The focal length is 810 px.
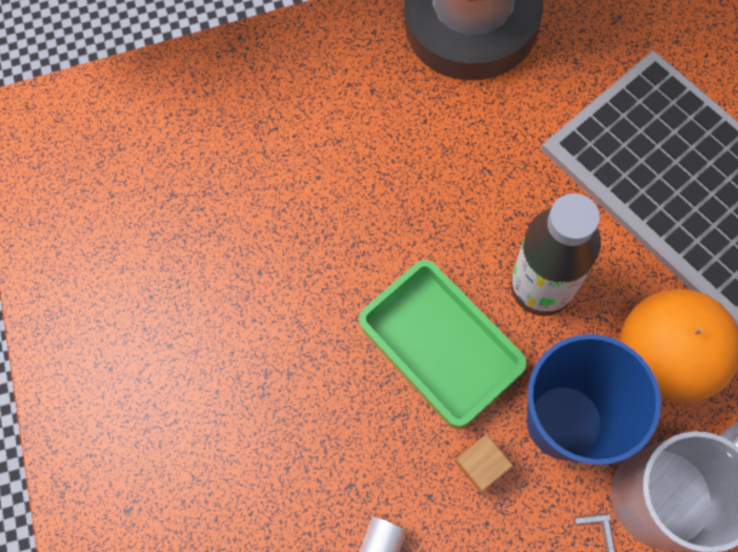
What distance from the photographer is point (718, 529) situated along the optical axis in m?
0.545

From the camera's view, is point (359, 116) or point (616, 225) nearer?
point (616, 225)

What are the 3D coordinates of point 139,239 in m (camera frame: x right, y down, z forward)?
(-0.192, -0.031, 0.680)

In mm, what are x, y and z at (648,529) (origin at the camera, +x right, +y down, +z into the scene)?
(181, 164, 523)

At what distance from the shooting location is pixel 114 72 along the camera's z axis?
732 millimetres

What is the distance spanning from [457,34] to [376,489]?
376mm

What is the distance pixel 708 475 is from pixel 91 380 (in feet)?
1.544

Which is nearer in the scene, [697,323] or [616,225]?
[697,323]

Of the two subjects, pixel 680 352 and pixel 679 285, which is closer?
pixel 680 352

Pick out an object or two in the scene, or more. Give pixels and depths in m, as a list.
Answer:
- tray (441, 344): 0.633 m
- cup (591, 401): 0.610 m
- block (484, 463): 0.578 m
- mug (690, 490): 0.586 m

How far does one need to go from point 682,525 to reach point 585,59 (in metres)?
0.388

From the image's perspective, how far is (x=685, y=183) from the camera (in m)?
0.648

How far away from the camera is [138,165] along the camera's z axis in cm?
70.2

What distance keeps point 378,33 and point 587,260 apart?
313 millimetres

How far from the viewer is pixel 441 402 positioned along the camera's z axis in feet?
2.030

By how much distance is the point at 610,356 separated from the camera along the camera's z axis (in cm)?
53.3

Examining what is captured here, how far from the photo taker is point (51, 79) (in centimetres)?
73.4

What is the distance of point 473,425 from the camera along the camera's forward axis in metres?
0.615
